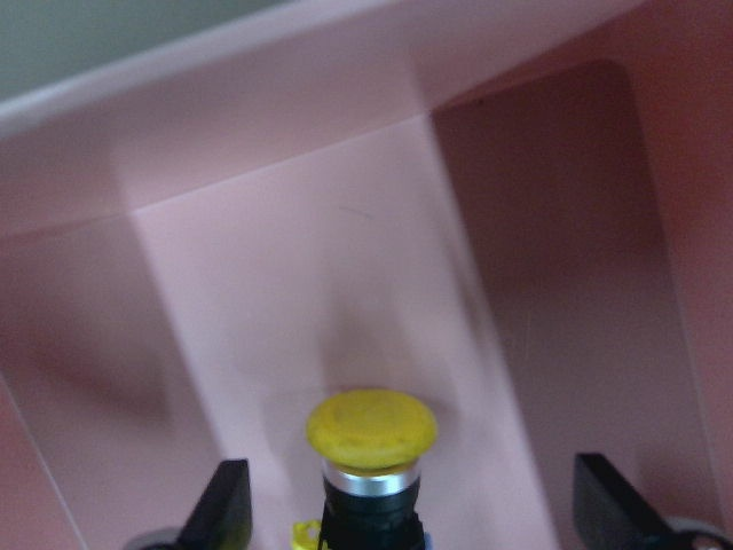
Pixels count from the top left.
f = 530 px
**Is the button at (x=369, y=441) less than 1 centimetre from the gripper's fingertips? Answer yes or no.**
no

